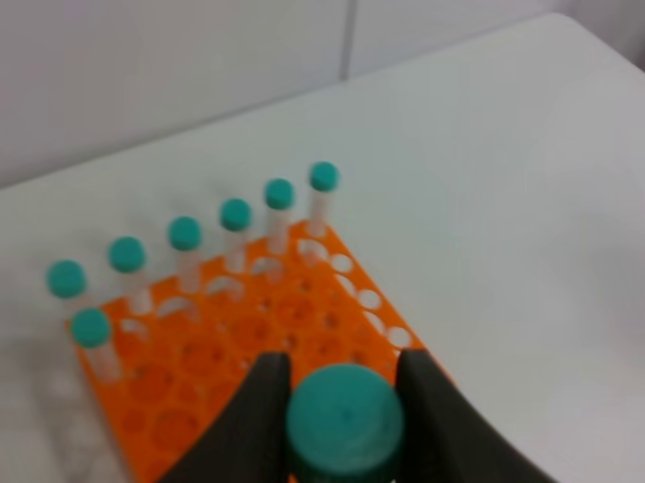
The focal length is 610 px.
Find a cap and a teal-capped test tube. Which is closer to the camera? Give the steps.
Cap: at (344, 412), depth: about 10.1 cm
Teal-capped test tube: at (184, 230), depth: about 38.2 cm
Depths: 10.1 < 38.2
Closer: cap
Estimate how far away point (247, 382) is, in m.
0.105
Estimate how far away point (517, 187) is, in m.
0.573
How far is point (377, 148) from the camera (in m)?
0.590
